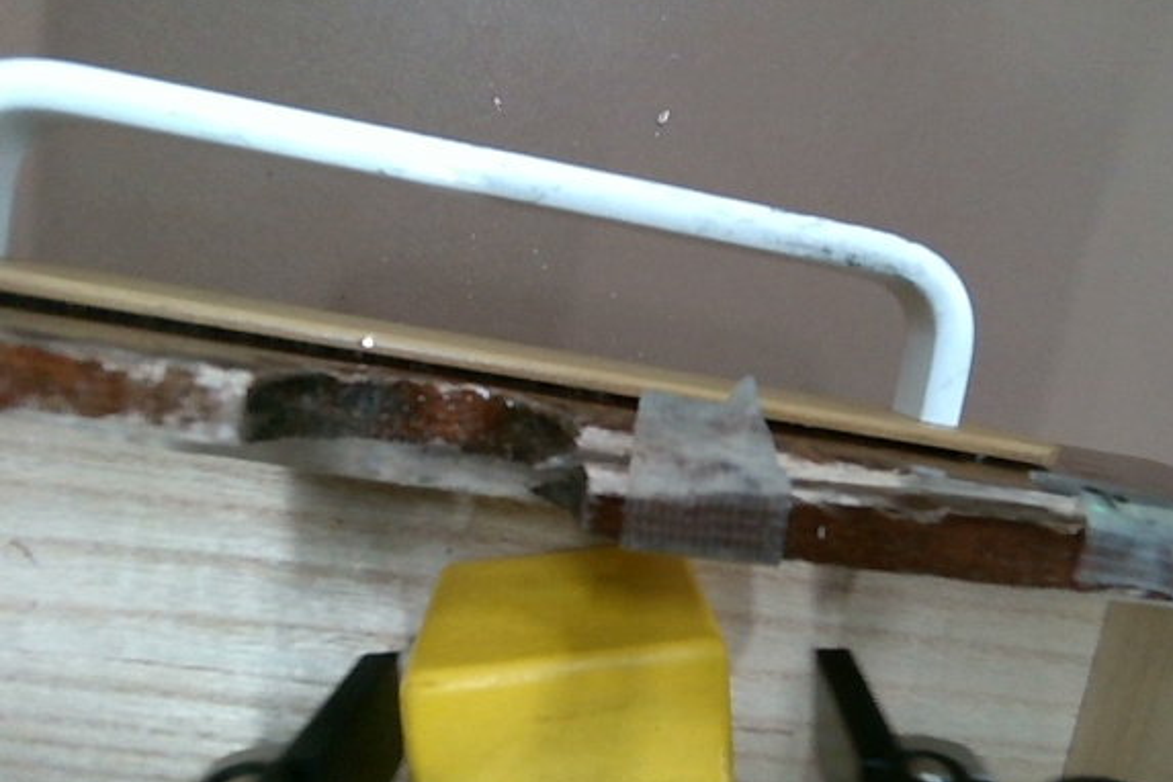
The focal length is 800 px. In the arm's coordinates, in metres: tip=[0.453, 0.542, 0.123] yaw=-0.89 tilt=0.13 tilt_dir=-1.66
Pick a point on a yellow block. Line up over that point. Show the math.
Yellow block: at (566, 713)
Spot straight below the gripper: (608, 672)
Gap right in the image ≈ -0.007 m
Gap up in the image ≈ 0.023 m, after correcting for the viewing angle (in raw pixels, the point is below the landing spot)
Image right, in the arm's axes = (cos(yaw), sin(yaw)) = (cos(-0.89), sin(-0.89)) = (0.629, -0.777)
Image up, in the arm's axes = (-sin(yaw), cos(yaw)) = (0.777, 0.629)
Move = gap right × image right + gap up × image up = -0.007 × (0.629, -0.777) + 0.023 × (0.777, 0.629) = (0.013, 0.020) m
Target = tip + move = (0.453, 0.542) + (0.013, 0.020) = (0.466, 0.562) m
Distance to move = √(0.013² + 0.020²) = 0.024 m
Lined up to begin with (within 0.02 m)? 0.024 ≥ 0.02, so no
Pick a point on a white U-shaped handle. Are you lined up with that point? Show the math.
White U-shaped handle: at (37, 89)
Spot straight below the gripper: (608, 672)
Gap right in the image ≈ -0.077 m
Gap up in the image ≈ 0.111 m
Image right, in the arm's axes = (cos(yaw), sin(yaw)) = (cos(-0.89), sin(-0.89)) = (0.629, -0.777)
Image up, in the arm's axes = (-sin(yaw), cos(yaw)) = (0.777, 0.629)
Move = gap right × image right + gap up × image up = -0.077 × (0.629, -0.777) + 0.111 × (0.777, 0.629) = (0.038, 0.130) m
Target = tip + move = (0.453, 0.542) + (0.038, 0.130) = (0.491, 0.672) m
Distance to move = √(0.038² + 0.130²) = 0.135 m
Lined up (within 0.02 m)? 0.135 ≥ 0.02, so no
